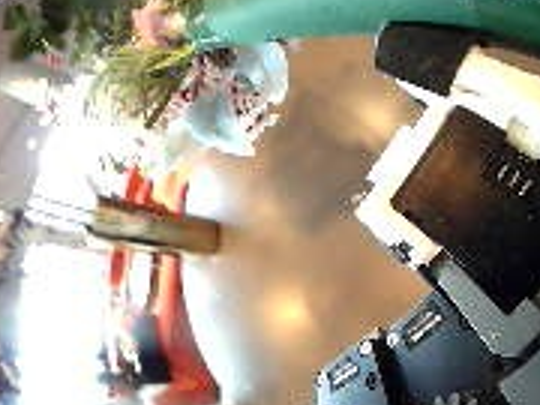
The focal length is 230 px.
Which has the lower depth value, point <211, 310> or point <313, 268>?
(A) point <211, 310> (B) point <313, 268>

(B) point <313, 268>

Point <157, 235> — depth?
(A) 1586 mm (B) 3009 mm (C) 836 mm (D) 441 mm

(D) 441 mm

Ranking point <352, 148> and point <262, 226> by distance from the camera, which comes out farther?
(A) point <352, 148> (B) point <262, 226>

(B) point <262, 226>

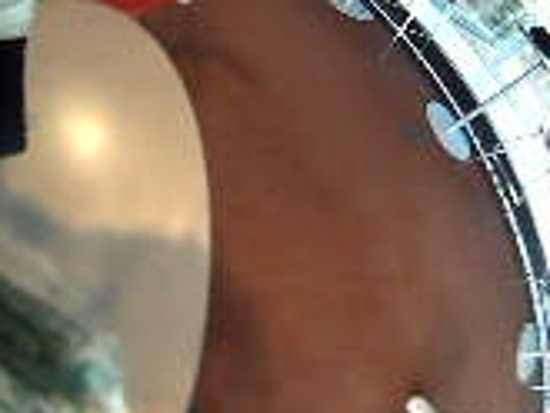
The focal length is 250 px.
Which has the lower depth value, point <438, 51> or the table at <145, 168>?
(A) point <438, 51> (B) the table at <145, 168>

(B) the table at <145, 168>

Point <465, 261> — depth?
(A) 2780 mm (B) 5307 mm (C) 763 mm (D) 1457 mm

(D) 1457 mm

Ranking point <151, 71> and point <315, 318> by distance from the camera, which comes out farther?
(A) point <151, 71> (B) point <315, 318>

(B) point <315, 318>

